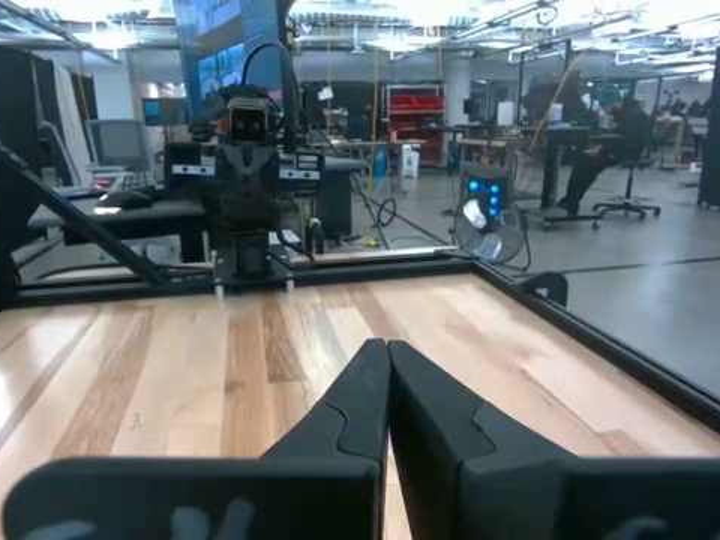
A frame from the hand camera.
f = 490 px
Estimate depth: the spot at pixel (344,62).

4.46 metres

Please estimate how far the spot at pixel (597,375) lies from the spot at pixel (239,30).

0.94 metres

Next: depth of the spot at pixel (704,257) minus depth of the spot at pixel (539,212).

-0.87 metres

